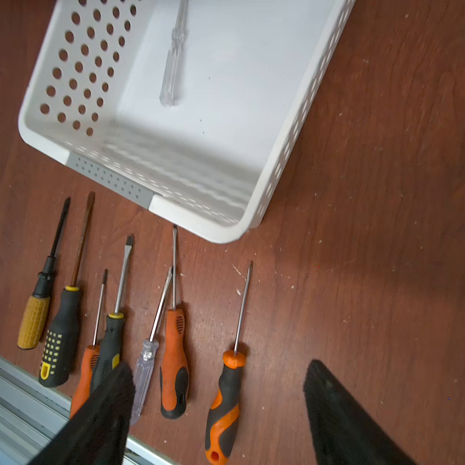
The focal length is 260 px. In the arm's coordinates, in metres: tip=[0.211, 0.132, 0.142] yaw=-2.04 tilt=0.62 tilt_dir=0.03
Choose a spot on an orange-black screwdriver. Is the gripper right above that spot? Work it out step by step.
Orange-black screwdriver: pixel (175, 369)
Where the gripper would land: (268, 301)
Offset right in the image ≈ -0.079 m
Offset up in the image ≈ -0.055 m
Image right, in the arm's axes = (cos(yaw), sin(yaw)) = (cos(-2.04), sin(-2.04)) = (-0.452, -0.892)
Image up, in the arm's axes = (-sin(yaw), cos(yaw)) = (0.892, -0.452)
Move = offset right × image right + offset up × image up = -0.079 × (-0.452, -0.892) + (-0.055) × (0.892, -0.452) = (-0.013, 0.095) m
Target = tip + move = (0.211, 0.132) + (-0.013, 0.095) = (0.198, 0.227) m
Length of the move = √((-0.013)² + 0.095²) = 0.096 m
Lined up (within 0.02 m)? 0.096 ≥ 0.02, so no
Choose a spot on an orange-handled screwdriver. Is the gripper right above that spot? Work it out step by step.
Orange-handled screwdriver: pixel (90, 359)
Where the gripper would land: (268, 301)
Offset right in the image ≈ -0.176 m
Offset up in the image ≈ -0.060 m
Image right, in the arm's axes = (cos(yaw), sin(yaw)) = (cos(-2.04), sin(-2.04)) = (-0.452, -0.892)
Image up, in the arm's axes = (-sin(yaw), cos(yaw)) = (0.892, -0.452)
Move = offset right × image right + offset up × image up = -0.176 × (-0.452, -0.892) + (-0.060) × (0.892, -0.452) = (0.026, 0.184) m
Target = tip + move = (0.211, 0.132) + (0.026, 0.184) = (0.237, 0.316) m
Length of the move = √(0.026² + 0.184²) = 0.186 m
Lined up (within 0.02 m)? 0.186 ≥ 0.02, so no
